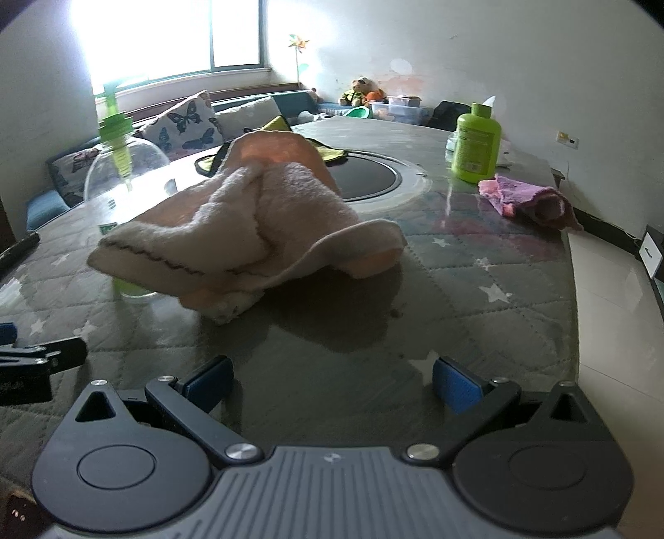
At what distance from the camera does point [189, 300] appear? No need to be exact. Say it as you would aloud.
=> One hundred seventy-five millimetres.
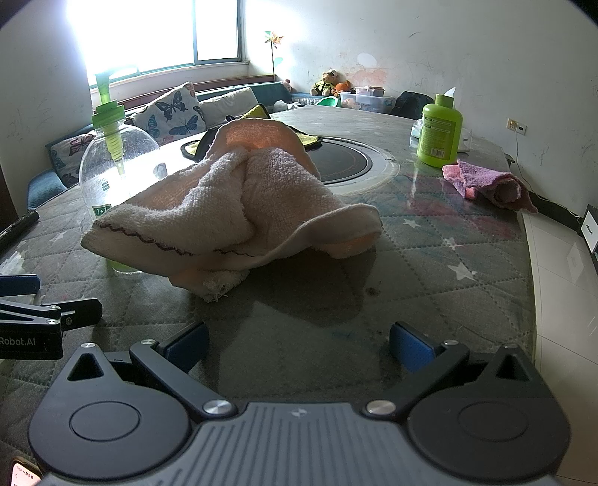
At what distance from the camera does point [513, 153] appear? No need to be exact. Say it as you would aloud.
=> One thousand six hundred sixty-seven millimetres.
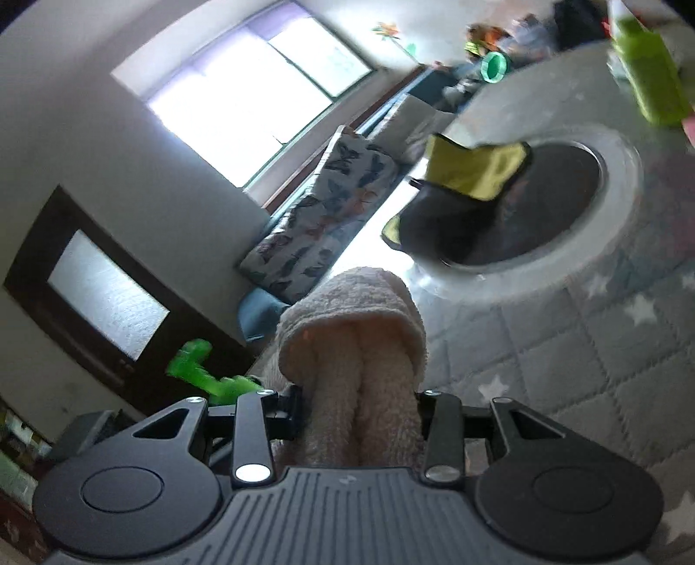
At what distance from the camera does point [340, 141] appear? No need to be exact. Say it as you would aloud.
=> One thousand eight hundred ninety millimetres.
